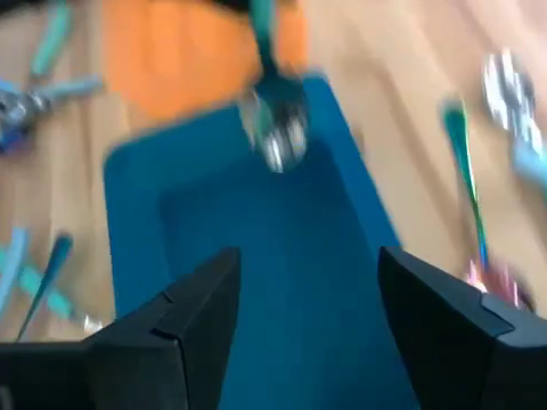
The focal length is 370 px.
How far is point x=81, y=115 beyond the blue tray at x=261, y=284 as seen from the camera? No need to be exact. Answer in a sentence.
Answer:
The distance from the camera to point x=81, y=115 exceeds that to the blue tray at x=261, y=284 by 5in.
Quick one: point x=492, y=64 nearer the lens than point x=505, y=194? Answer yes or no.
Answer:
no
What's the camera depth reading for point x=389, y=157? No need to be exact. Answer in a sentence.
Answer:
From the viewpoint of this photo, point x=389, y=157 is 12in away.
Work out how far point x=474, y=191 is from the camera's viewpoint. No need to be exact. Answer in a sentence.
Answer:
In this image, the depth of point x=474, y=191 is roughly 11in.
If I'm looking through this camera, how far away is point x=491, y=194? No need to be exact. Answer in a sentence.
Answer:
In this image, the depth of point x=491, y=194 is roughly 11in.
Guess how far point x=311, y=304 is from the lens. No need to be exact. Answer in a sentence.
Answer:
From the look of it, point x=311, y=304 is 11in from the camera.
